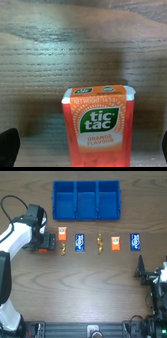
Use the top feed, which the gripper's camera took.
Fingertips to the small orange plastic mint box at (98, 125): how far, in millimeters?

21 mm

